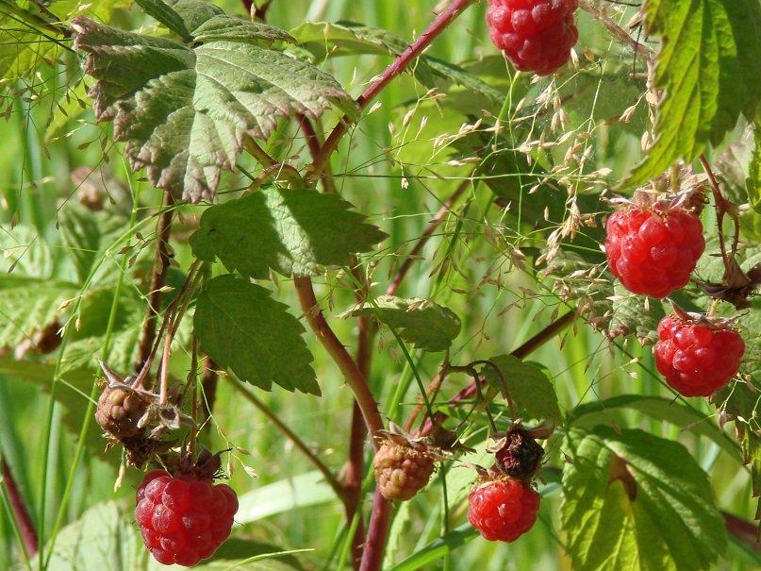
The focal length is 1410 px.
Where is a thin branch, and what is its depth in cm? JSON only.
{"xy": [157, 281], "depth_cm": 24.6}
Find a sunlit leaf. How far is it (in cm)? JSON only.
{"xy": [194, 99], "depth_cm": 21.1}
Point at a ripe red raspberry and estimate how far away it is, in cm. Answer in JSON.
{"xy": [184, 516], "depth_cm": 22.1}
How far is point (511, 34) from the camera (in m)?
0.22
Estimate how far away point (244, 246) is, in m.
0.23
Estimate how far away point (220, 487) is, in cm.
22.8
